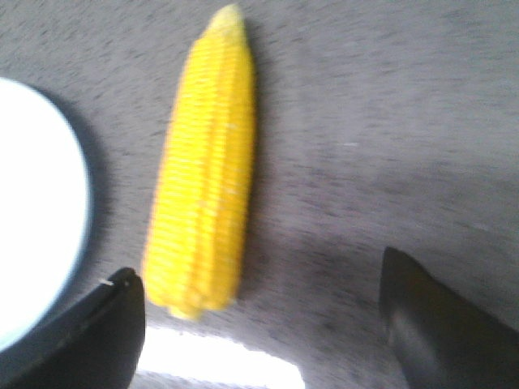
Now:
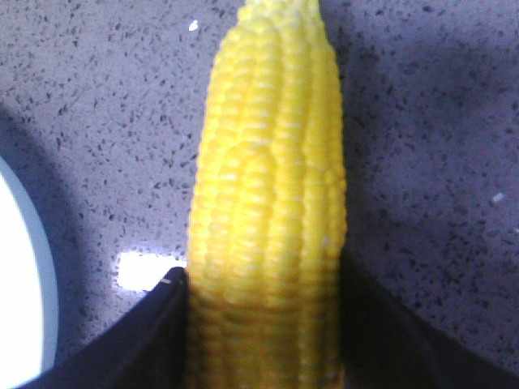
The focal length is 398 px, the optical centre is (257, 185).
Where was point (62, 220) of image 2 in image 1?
[95, 157]
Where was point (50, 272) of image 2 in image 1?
[87, 184]
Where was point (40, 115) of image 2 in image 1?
[84, 99]
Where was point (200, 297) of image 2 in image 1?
on the gripper
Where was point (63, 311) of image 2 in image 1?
[93, 210]
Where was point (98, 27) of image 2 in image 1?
[121, 51]
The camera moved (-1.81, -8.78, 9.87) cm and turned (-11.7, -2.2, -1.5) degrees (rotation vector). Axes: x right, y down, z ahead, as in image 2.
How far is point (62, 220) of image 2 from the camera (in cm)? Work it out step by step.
Same point in image 1: (95, 157)
Lens distortion: small
With the camera's turn undone = (95, 157) rotated by (11.7, 2.2, 1.5) degrees = (109, 70)
Parallax in y = 70 - 220 = -150 px
Pixels from centre = 70 - 185 = -115 px
Depth = (focal length * move down - pixels from centre * move ahead) / parallax = (398 * (-8.78) - (-115) * 9.87) / (-150) = (-3494.44 - (-1135.05)) / (-150) = -2359.39 / (-150) = 15.7 cm
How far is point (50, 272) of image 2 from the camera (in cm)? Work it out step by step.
Same point in image 1: (87, 184)
Lens distortion: small
With the camera's turn undone = (87, 184) rotated by (11.7, 2.2, 1.5) degrees = (102, 98)
Parallax in y = 98 - 272 = -174 px
Pixels from centre = 98 - 185 = -87 px
Depth = (focal length * move down - pixels from centre * move ahead) / parallax = (398 * (-8.78) - (-87) * 9.87) / (-174) = (-3494.44 - (-858.69)) / (-174) = -2635.75 / (-174) = 15.1 cm
